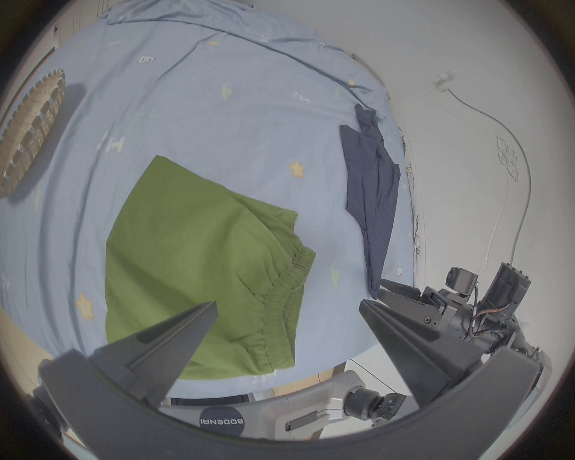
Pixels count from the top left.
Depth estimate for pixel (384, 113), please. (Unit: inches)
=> About 22.3 inches.
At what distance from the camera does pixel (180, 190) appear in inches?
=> About 6.8 inches.
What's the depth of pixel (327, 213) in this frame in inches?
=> About 12.8 inches.
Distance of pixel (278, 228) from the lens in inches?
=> About 9.4 inches.
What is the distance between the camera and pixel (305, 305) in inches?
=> About 10.7 inches.
